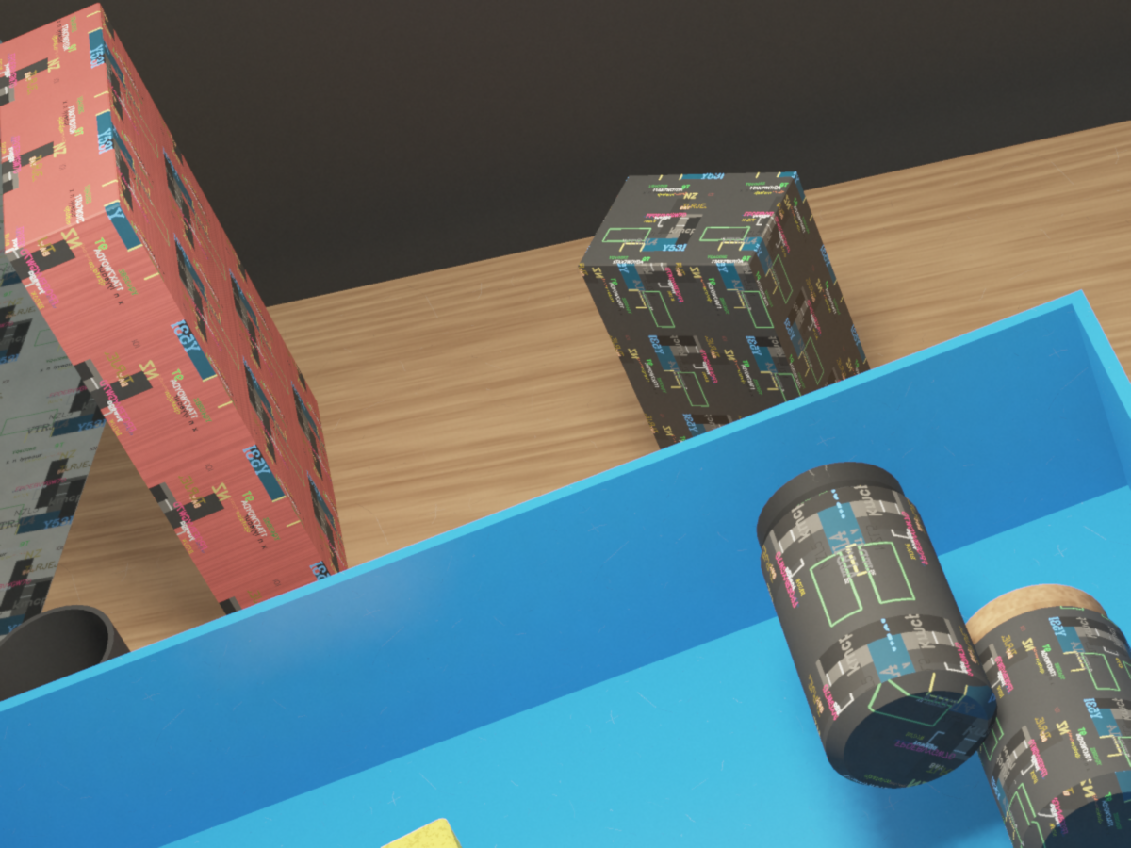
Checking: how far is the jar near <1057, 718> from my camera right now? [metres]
1.15
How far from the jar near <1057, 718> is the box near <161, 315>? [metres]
0.47
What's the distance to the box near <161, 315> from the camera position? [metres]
1.34
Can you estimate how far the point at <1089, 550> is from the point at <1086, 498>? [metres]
0.03
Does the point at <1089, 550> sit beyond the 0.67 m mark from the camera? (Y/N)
Y.
